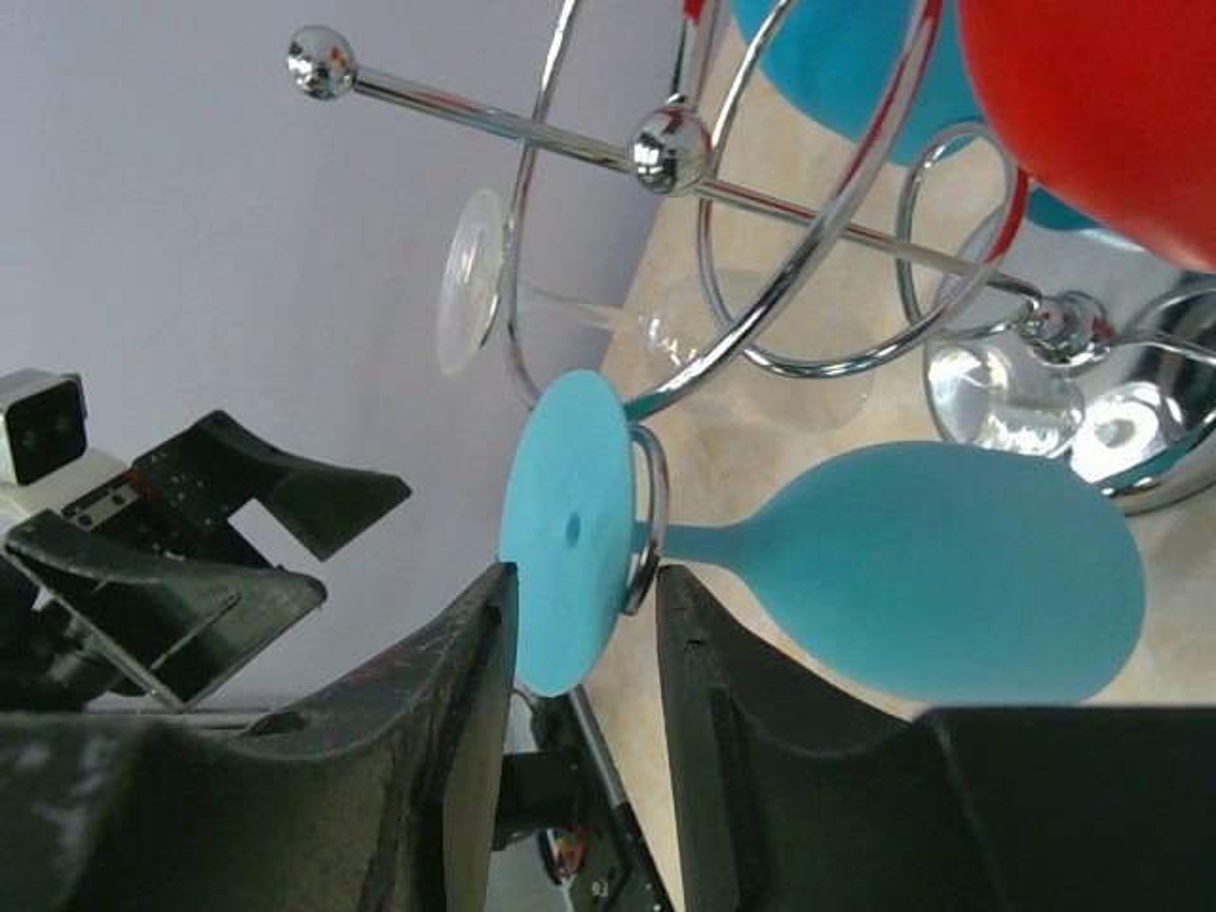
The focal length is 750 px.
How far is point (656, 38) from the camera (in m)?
0.62
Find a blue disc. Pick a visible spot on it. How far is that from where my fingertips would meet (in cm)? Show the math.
Where the fingertips would meet: pixel (589, 563), depth ≈ 14.9 cm
Blue disc: pixel (567, 512), depth ≈ 17.1 cm
Forward = object depth − fingertip depth = 17.1 − 14.9 = 2.2 cm
Right of the fingertips ≈ -0.6 cm
Down from the fingertips ≈ -0.9 cm
Distance = √(forward² + right² + down²) = √(2.2² + (-0.6)² + (-0.9)²) = 2.5 cm
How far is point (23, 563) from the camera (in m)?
0.29
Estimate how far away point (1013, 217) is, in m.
0.19
